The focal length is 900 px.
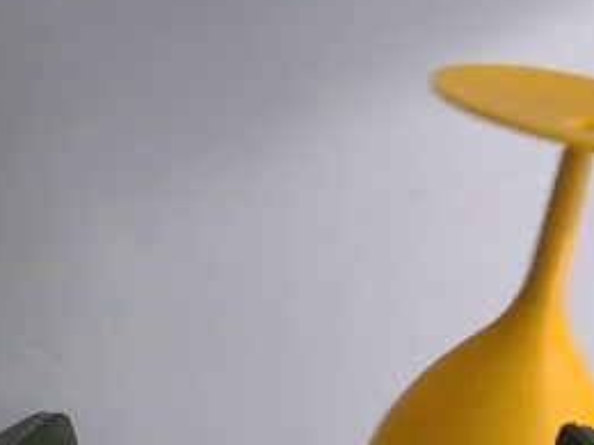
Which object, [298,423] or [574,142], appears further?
[298,423]

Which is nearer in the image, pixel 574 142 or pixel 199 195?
pixel 574 142

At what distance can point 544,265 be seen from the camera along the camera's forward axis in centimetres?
22.1

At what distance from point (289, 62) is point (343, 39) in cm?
5.5

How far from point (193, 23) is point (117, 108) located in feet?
0.346

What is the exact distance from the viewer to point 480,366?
230 mm

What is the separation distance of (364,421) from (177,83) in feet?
1.201

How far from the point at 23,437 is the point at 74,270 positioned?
747mm

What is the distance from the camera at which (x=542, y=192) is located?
842mm

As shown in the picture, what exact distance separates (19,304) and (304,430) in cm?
30.0

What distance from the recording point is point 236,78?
2.793 ft

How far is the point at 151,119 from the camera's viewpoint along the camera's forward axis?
85.5 centimetres

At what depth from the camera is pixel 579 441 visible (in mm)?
121

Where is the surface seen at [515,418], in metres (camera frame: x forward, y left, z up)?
(0.223, -0.056, -0.050)

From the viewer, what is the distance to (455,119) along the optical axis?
33.24 inches

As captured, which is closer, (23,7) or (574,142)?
(574,142)

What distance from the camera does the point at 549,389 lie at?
0.224 m

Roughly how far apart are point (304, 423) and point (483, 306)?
20.4cm

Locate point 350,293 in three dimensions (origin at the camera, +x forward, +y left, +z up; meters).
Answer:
(0.849, -0.051, -0.068)

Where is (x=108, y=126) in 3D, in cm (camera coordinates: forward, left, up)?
(85.7, 17.7, 8.9)

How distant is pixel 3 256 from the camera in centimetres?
86.2
